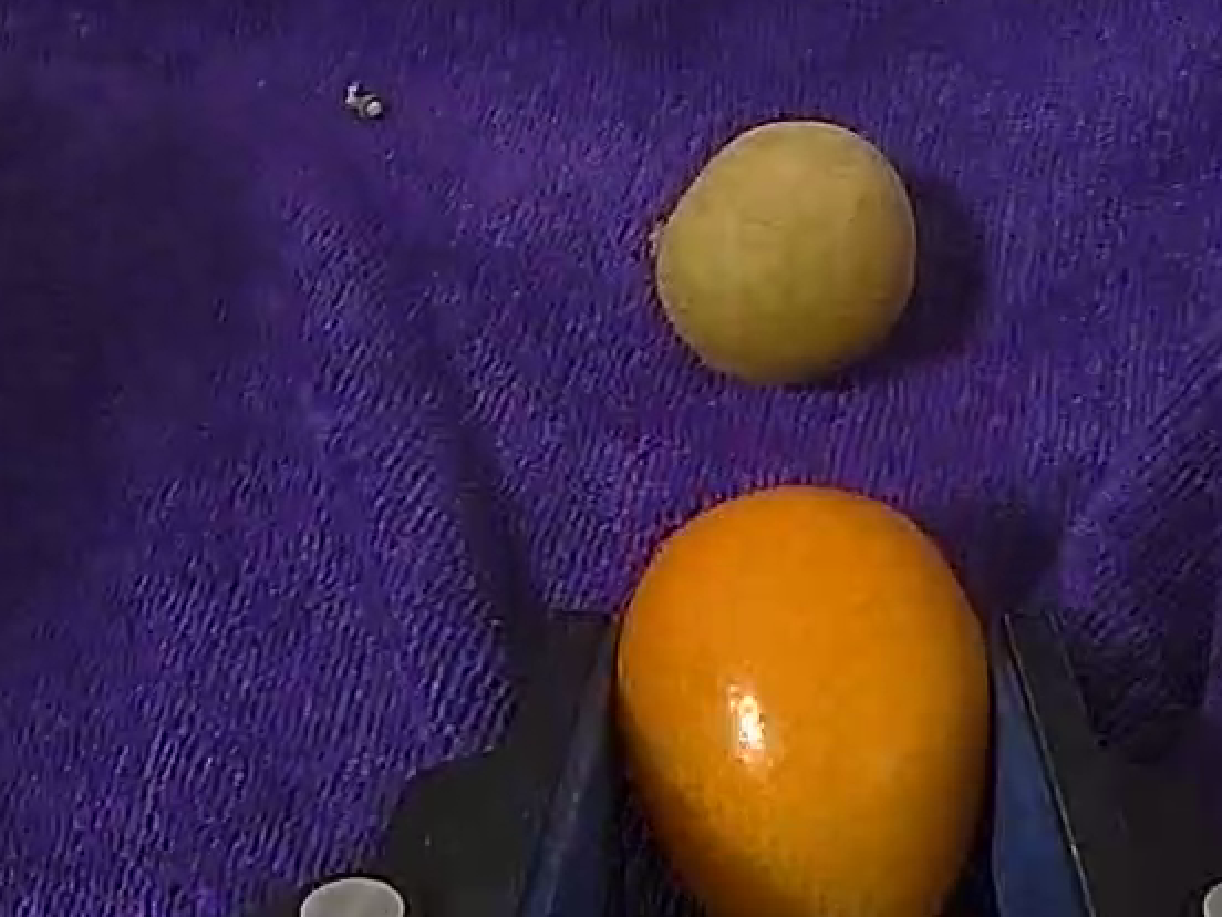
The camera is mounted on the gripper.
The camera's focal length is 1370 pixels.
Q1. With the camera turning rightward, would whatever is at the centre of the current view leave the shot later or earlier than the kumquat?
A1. Earlier

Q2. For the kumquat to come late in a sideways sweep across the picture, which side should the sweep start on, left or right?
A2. Left

